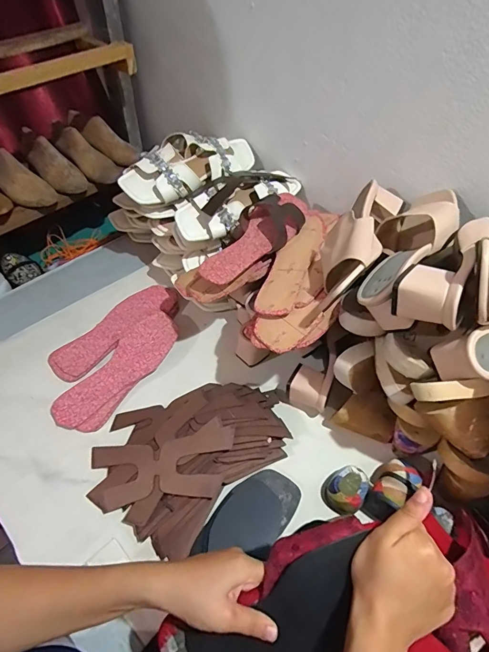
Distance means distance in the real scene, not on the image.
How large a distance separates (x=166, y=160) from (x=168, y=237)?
13.7 cm

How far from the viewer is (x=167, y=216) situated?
735 millimetres

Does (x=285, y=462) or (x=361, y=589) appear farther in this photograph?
(x=285, y=462)

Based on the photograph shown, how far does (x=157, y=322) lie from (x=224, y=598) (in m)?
0.462

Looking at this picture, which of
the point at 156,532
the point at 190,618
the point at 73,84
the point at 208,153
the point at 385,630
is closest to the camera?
the point at 385,630

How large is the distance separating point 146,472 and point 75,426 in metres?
0.148

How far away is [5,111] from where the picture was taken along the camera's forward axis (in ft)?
2.875

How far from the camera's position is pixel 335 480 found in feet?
1.730

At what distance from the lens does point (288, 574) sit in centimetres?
33.0

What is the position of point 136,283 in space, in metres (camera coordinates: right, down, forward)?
(-0.222, -0.088, 0.782)

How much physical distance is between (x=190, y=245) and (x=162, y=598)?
0.502 m

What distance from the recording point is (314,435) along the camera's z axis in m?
0.601

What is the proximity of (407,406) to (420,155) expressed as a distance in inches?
14.36

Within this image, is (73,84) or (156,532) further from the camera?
(73,84)

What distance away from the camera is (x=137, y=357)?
65.1cm

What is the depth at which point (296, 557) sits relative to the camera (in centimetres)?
33.2

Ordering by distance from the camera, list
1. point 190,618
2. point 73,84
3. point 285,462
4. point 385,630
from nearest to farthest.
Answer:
point 385,630, point 190,618, point 285,462, point 73,84

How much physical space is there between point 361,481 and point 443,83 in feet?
1.764

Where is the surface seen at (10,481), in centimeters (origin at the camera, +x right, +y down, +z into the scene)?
(-33.2, 22.0, 53.9)

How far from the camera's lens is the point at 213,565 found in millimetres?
337

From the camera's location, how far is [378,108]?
578mm

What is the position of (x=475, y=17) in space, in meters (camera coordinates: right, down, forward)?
(0.259, -0.345, 0.425)

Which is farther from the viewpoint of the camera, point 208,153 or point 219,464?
point 208,153
